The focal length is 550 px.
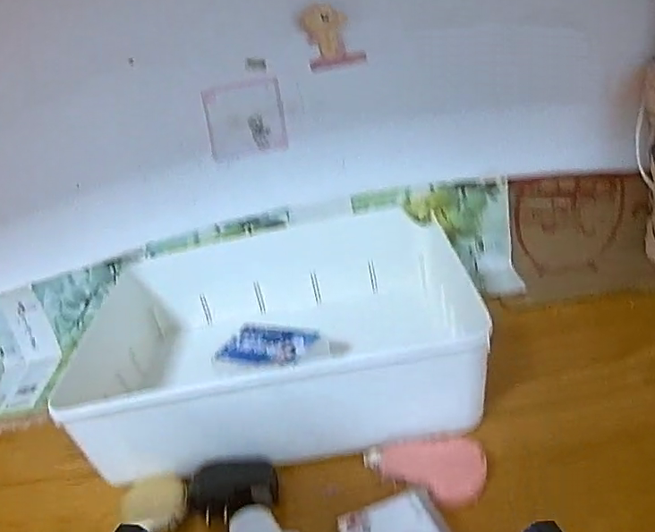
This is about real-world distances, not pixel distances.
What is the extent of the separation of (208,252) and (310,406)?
0.259 m

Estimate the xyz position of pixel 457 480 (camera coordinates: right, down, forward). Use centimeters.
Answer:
(8.1, 13.1, 31.7)

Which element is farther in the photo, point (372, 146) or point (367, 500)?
point (372, 146)

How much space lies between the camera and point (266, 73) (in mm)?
495

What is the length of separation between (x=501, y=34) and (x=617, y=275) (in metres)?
0.271

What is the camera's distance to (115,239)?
55.6 cm

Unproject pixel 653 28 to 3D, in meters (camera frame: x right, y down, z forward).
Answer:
(0.326, -0.266, 0.463)

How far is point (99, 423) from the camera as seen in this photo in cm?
34.7

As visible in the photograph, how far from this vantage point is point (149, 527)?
0.327 metres

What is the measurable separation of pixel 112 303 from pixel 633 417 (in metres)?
0.462

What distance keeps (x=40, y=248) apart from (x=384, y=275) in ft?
1.235

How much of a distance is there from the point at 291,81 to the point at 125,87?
0.519ft

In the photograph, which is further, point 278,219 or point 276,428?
point 278,219

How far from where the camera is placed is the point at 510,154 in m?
0.526

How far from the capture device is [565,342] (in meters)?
0.446

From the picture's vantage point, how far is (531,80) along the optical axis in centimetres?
49.6

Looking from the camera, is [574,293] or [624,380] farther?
[574,293]

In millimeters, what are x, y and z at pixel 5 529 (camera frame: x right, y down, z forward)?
(-271, 202, 362)

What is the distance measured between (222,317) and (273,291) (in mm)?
64

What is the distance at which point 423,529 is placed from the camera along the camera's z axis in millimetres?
280

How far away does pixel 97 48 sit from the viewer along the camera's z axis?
0.475 metres

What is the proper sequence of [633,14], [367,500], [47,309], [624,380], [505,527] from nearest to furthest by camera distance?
[505,527] → [367,500] → [624,380] → [633,14] → [47,309]

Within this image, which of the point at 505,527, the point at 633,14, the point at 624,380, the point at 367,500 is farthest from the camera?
the point at 633,14
